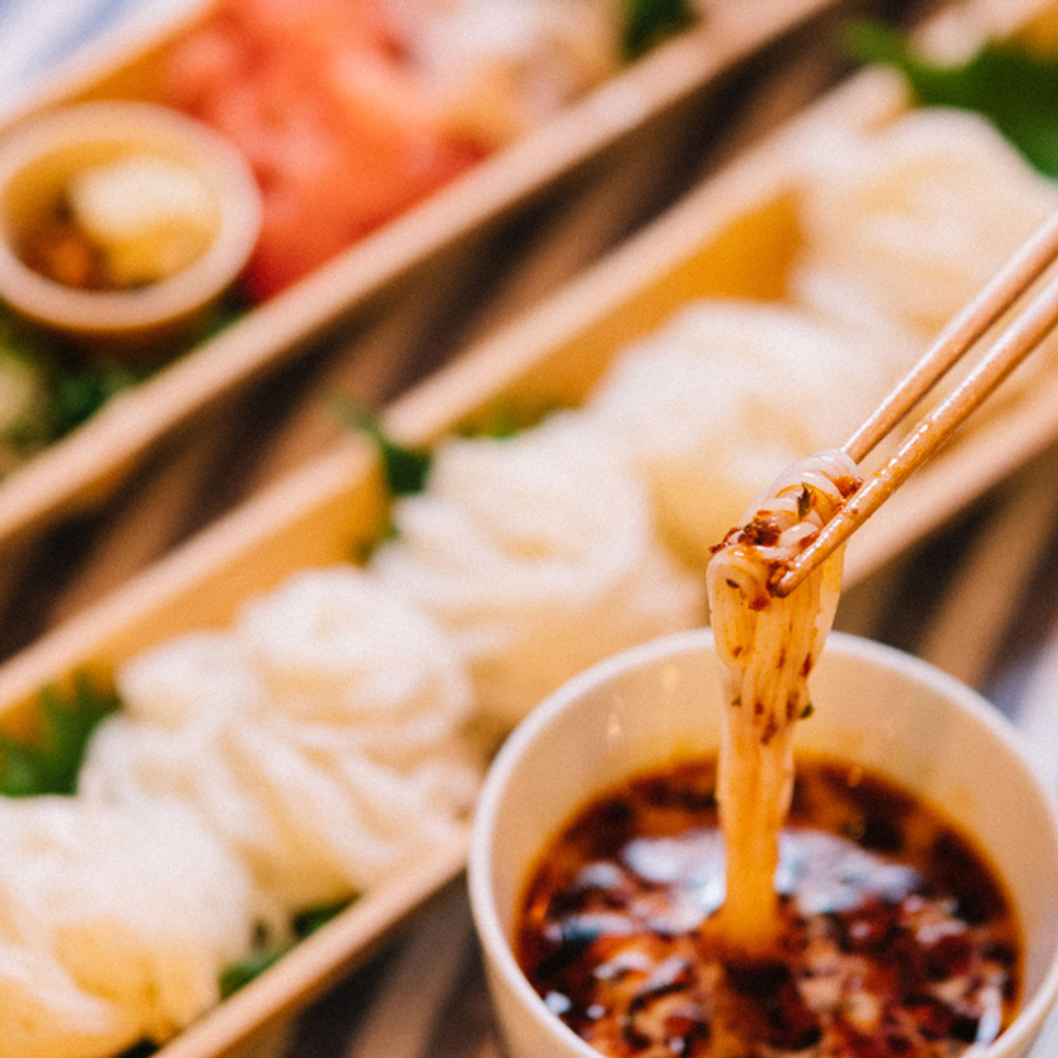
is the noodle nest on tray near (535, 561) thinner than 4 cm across No.
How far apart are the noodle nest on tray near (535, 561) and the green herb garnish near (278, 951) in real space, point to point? 9.5 cm.
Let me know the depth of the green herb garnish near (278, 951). 34.7 cm.
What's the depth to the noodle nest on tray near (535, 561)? 39.5 cm.
